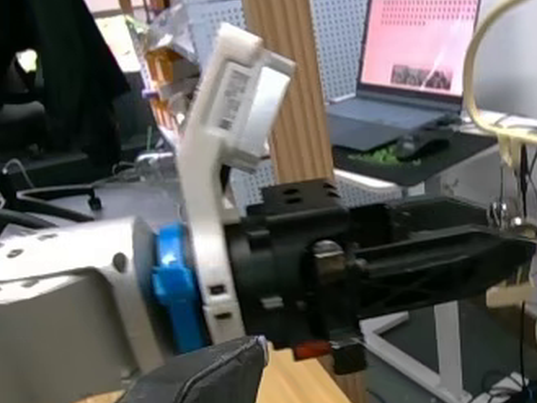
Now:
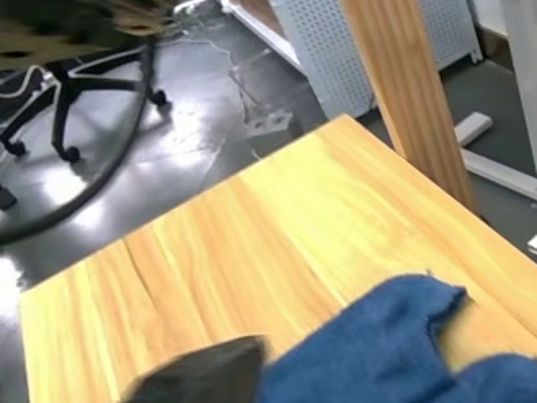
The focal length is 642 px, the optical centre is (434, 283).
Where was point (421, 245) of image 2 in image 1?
out of view
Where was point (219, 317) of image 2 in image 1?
out of view
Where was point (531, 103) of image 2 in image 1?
[441, 310]
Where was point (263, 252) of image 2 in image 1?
out of view
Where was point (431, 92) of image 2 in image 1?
hidden
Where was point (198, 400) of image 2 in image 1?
on the gripper
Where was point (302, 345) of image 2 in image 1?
out of view
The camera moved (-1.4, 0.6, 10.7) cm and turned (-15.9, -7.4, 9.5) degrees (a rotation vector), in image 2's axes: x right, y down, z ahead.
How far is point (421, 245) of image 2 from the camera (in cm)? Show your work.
Match in image 1: out of view, so can't triangulate
Estimated depth ≈ 40.4 cm
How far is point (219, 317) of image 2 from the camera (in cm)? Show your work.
Match in image 1: out of view, so can't triangulate
Estimated depth ≈ 40.7 cm
